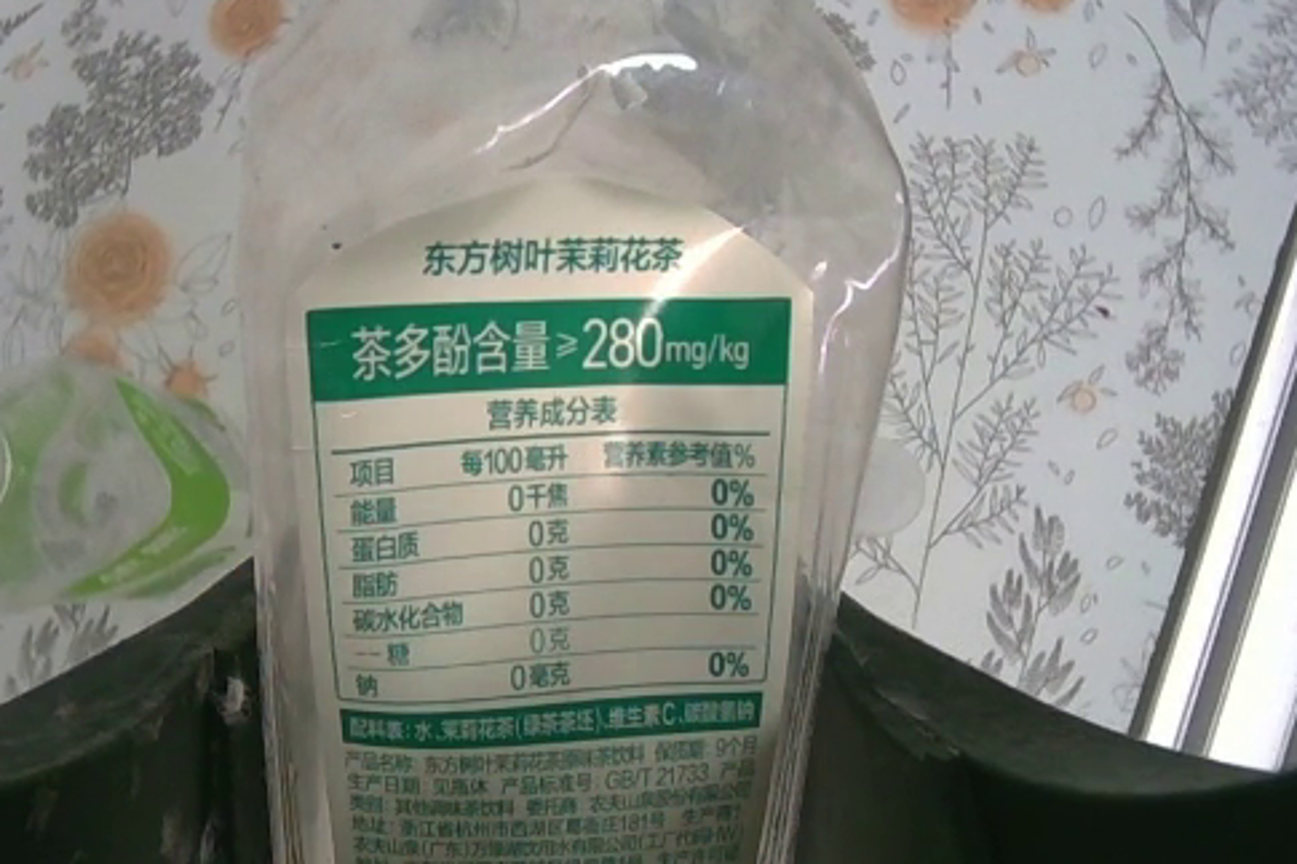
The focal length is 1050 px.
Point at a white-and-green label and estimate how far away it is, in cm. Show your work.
Location: (549, 381)
Endpoints: (314, 621), (790, 621)
Span in the image = 790 - 314 = 476 px
Real span ~ 4.2 cm
Depth = focal length * real span / span in the image = 1050 * 4.2 / 476 = 9.3 cm
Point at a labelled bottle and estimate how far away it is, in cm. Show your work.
Location: (68, 485)
Endpoints: (24, 367), (43, 602)
Span in the image = sqrt((43 - 24)**2 + (602 - 367)**2) = 236 px
Real span ~ 6.1 cm
Depth = focal length * real span / span in the image = 1050 * 6.1 / 236 = 27.1 cm
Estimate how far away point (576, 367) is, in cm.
8.5
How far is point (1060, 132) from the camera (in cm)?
35.6
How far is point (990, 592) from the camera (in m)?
0.339
